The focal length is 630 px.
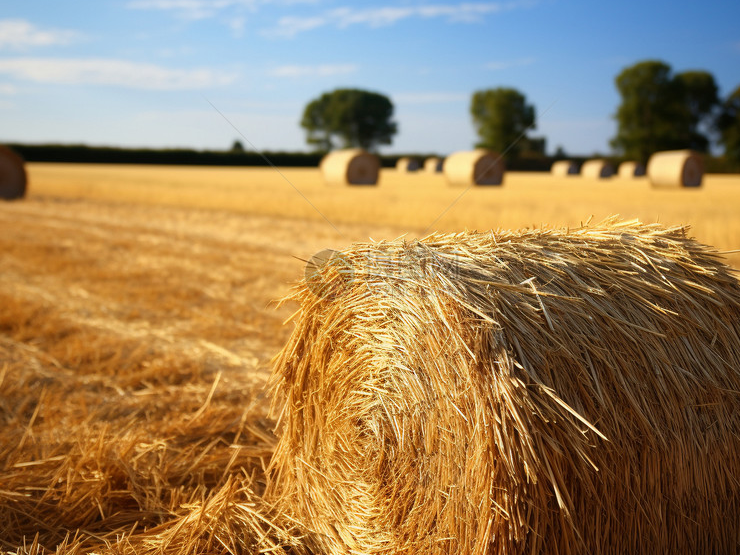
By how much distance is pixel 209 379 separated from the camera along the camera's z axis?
4.69 metres

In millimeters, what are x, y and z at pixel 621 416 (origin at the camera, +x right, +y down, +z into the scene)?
(883, 488, 2180)

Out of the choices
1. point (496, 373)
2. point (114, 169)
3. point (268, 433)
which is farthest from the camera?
point (114, 169)

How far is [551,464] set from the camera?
202cm

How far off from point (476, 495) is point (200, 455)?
1.91 metres

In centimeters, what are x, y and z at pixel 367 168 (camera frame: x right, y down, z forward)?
(-11, -486, 2788)

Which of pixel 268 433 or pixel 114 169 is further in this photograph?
pixel 114 169

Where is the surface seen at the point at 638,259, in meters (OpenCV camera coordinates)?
(1.13, -0.08, 2.61)

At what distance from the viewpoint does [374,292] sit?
7.93 ft

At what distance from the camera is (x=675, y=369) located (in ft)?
7.67

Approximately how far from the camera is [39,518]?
295 cm

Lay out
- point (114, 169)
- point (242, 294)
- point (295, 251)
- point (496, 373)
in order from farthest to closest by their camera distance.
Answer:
1. point (114, 169)
2. point (295, 251)
3. point (242, 294)
4. point (496, 373)

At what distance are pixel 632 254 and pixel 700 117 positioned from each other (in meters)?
76.1

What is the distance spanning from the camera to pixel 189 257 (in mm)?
9483

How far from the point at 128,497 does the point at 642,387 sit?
245 cm

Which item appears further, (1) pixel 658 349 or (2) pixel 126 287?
(2) pixel 126 287

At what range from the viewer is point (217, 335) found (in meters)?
5.71

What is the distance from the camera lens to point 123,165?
54.9 metres

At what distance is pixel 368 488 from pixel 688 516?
1211 mm

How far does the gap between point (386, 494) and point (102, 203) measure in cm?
1844

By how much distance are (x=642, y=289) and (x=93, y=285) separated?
676 cm

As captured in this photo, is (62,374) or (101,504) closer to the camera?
(101,504)

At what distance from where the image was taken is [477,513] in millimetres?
2035
